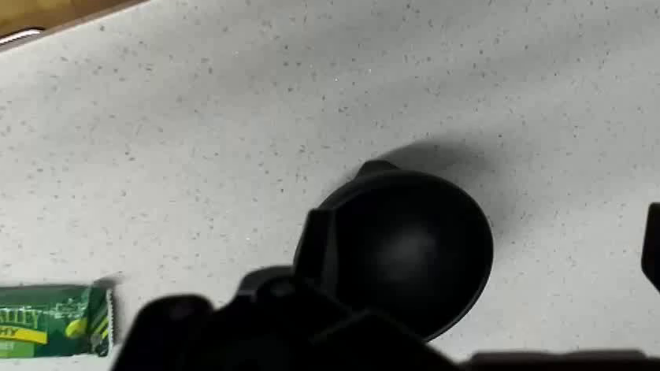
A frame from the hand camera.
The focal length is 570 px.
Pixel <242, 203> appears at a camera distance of 375 millimetres.
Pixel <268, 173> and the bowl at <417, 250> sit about 113 millimetres from each other.
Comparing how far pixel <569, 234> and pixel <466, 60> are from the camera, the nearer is pixel <466, 60>.
